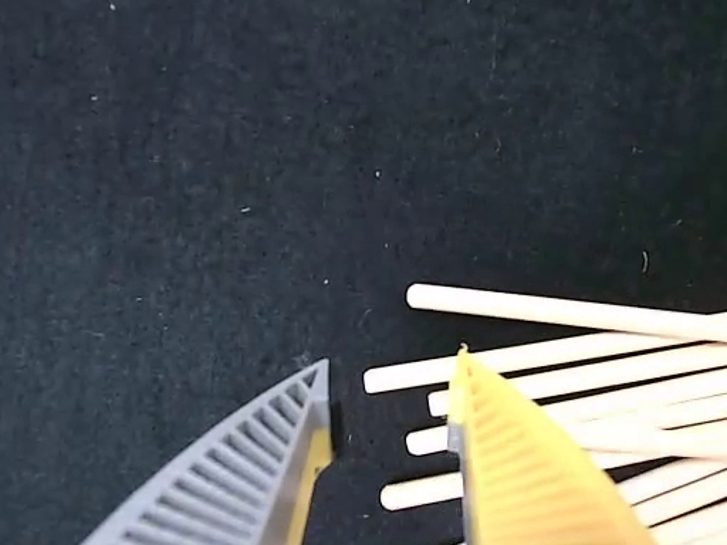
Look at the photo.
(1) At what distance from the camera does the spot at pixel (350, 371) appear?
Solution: 6.2 inches
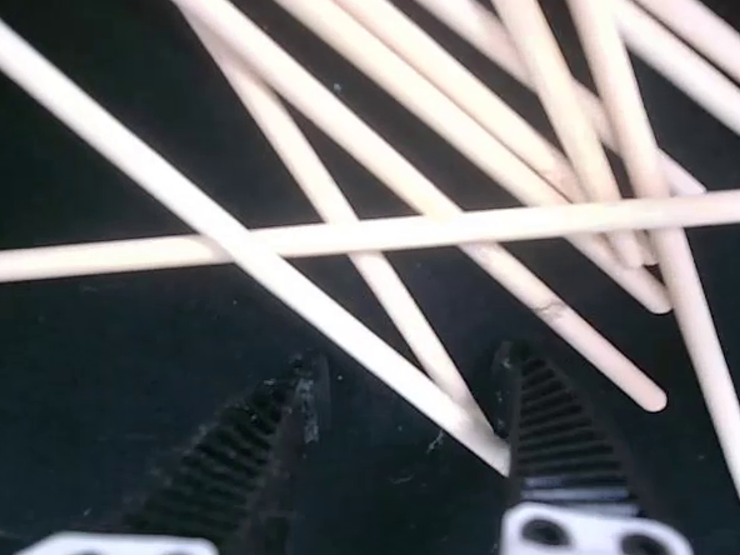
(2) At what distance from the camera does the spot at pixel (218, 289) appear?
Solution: 4.5 inches
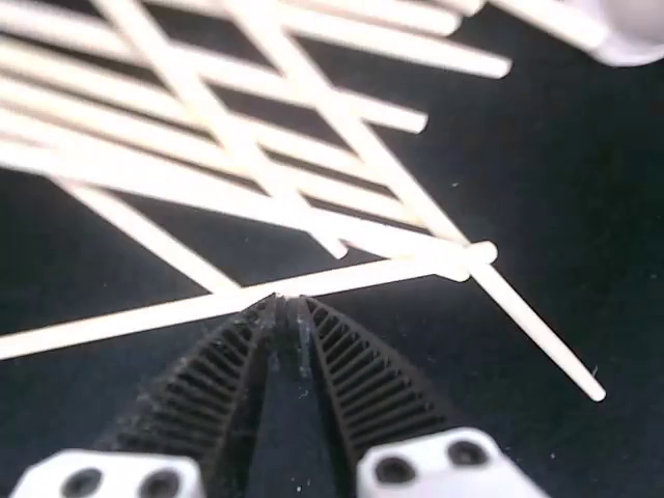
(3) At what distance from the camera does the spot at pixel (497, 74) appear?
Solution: 4.6 inches
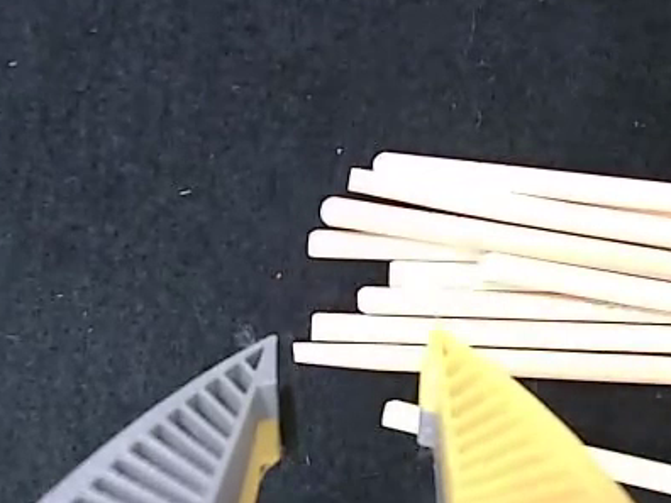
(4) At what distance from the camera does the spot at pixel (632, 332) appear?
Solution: 6.1 inches
